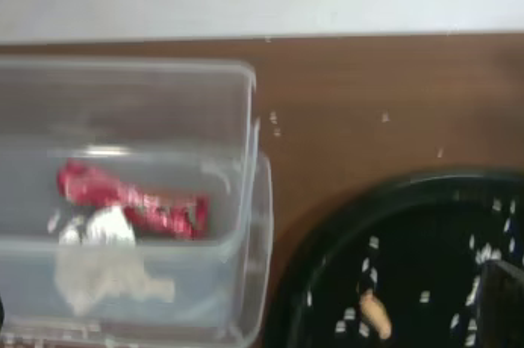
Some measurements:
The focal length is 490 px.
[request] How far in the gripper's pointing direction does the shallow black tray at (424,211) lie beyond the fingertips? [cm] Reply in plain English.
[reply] Depth-wise, along the approach, the shallow black tray at (424,211) lies in front of the fingers by 25.9 centimetres.
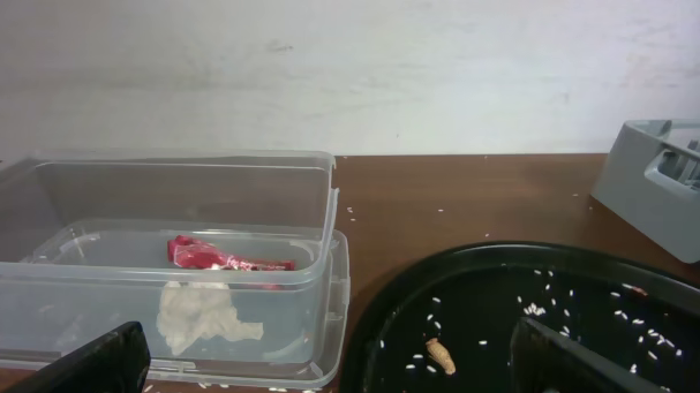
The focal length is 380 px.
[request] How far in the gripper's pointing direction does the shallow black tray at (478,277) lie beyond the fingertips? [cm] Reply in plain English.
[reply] Depth-wise, along the approach, the shallow black tray at (478,277) lies in front of the fingers by 22.7 centimetres.
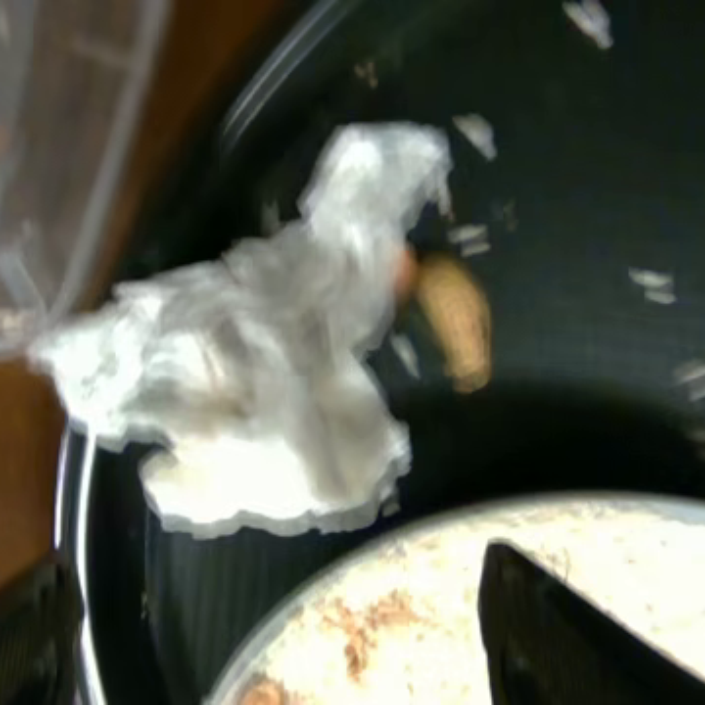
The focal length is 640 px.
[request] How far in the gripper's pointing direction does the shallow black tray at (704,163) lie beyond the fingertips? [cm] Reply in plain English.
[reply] Depth-wise, along the approach, the shallow black tray at (704,163) lies in front of the fingers by 5.8 centimetres.
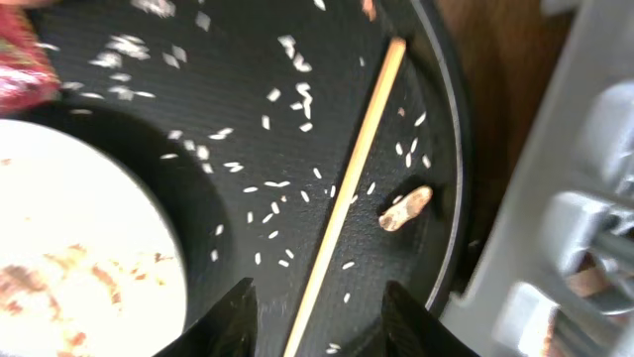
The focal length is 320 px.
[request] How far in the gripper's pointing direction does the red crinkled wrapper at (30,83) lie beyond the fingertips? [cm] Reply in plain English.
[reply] Depth-wise, along the approach, the red crinkled wrapper at (30,83) lies in front of the fingers by 10.7 centimetres.
